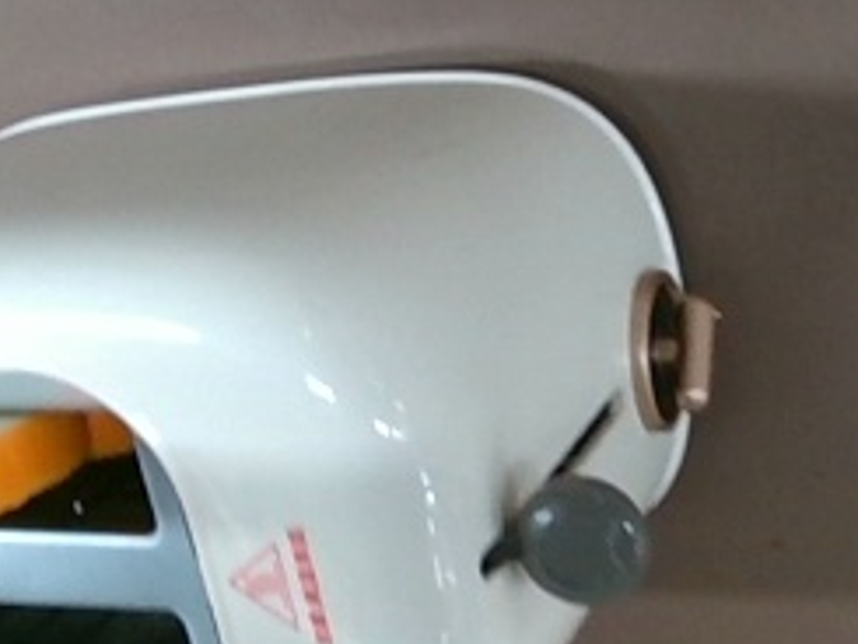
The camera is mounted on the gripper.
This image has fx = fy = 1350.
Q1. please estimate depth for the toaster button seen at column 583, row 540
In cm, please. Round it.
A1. 24 cm

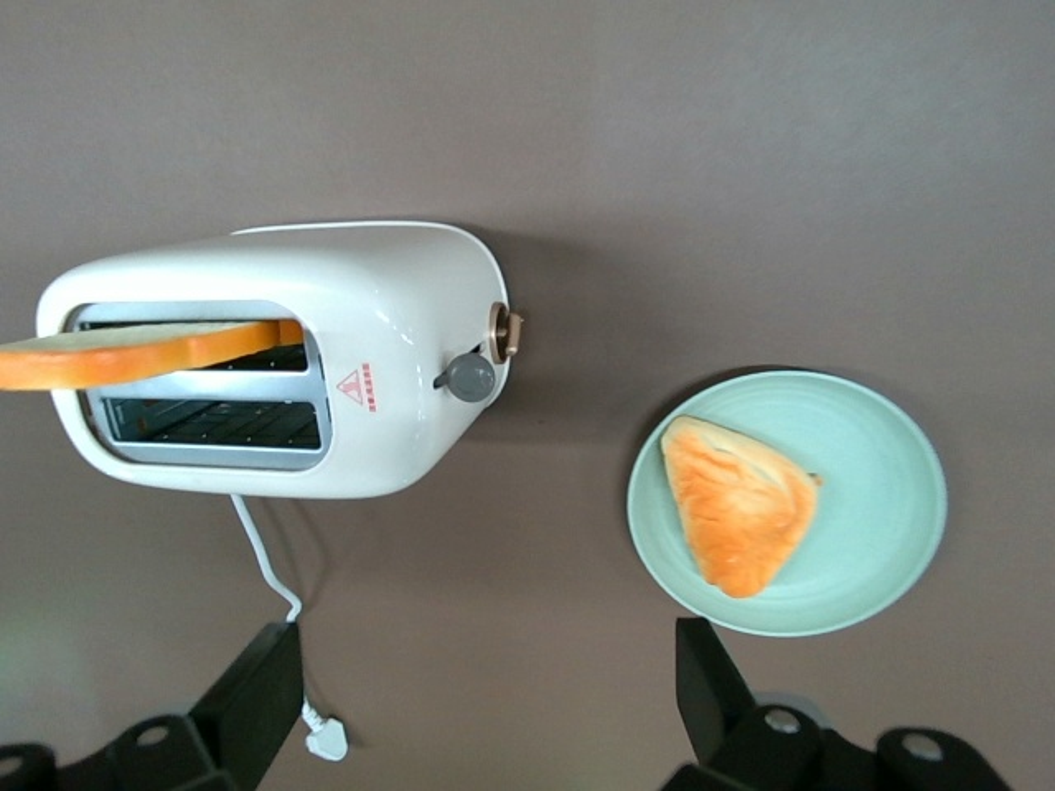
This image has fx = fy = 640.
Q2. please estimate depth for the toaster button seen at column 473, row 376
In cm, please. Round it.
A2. 30 cm

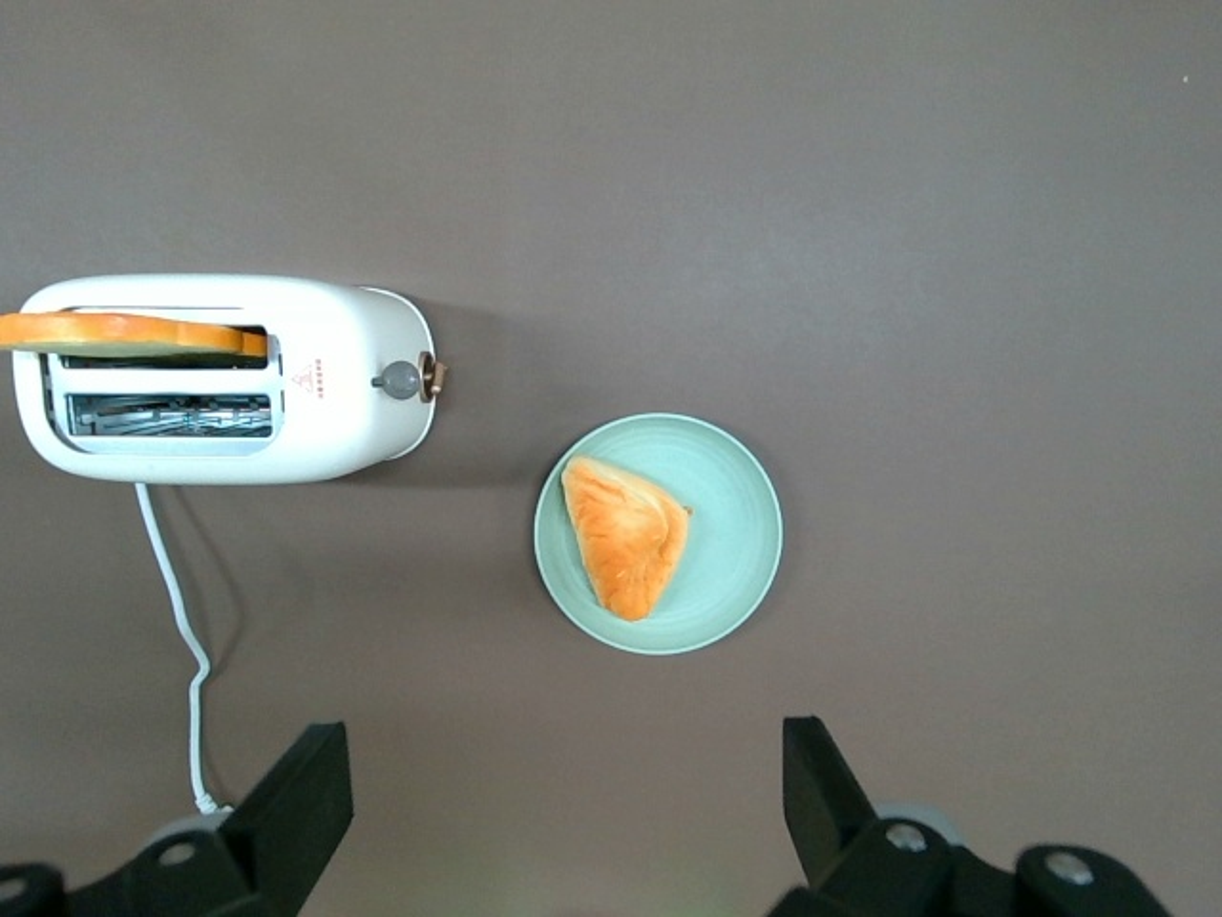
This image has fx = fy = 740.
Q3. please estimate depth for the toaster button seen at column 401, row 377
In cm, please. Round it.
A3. 46 cm

